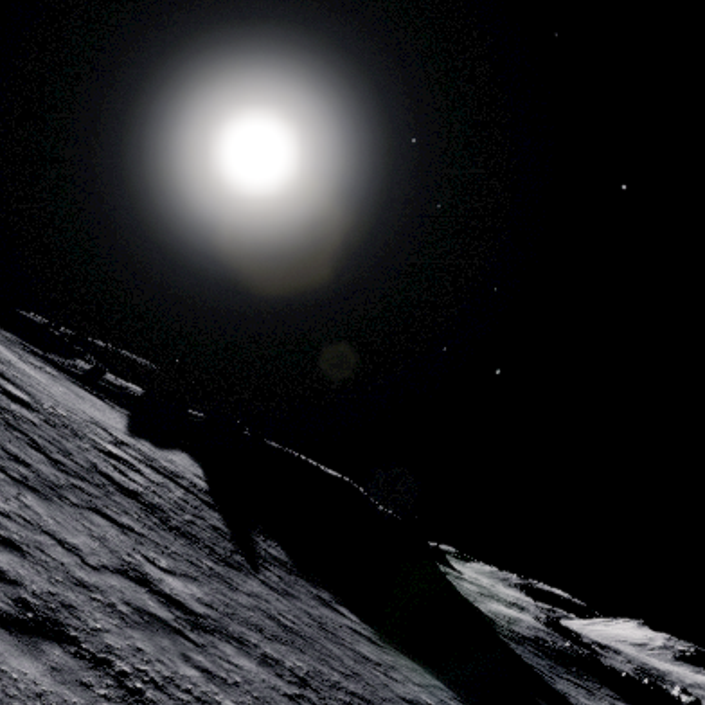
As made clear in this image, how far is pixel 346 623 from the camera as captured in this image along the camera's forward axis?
1535 centimetres

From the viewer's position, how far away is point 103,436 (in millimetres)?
20506

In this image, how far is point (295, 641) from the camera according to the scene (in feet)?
37.2

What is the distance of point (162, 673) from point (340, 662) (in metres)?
5.77

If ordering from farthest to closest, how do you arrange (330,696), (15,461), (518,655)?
(518,655)
(15,461)
(330,696)

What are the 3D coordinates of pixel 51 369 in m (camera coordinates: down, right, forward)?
(1.16, -15.67, 30.30)

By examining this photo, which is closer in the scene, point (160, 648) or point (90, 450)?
point (160, 648)

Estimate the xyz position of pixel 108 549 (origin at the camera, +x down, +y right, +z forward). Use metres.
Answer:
(3.65, -4.42, 10.15)

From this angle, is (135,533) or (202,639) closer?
(202,639)

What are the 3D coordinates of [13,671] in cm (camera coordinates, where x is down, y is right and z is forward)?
(320, -336, 542)

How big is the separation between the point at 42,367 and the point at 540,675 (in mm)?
30989

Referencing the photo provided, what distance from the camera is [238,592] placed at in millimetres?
12193

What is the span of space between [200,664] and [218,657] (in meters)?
0.63

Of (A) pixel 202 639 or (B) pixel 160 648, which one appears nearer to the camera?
(B) pixel 160 648

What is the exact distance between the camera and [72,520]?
34.4ft

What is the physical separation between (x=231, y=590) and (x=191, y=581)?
126 cm

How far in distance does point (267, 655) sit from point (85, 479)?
6739 millimetres

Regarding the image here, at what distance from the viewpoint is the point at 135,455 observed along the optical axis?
67.4 feet

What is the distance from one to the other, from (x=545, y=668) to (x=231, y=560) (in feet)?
98.3

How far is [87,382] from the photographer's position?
34318 millimetres

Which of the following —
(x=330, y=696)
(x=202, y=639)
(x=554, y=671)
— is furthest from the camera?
(x=554, y=671)

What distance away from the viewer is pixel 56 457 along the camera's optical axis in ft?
46.0

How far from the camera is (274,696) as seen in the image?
324 inches
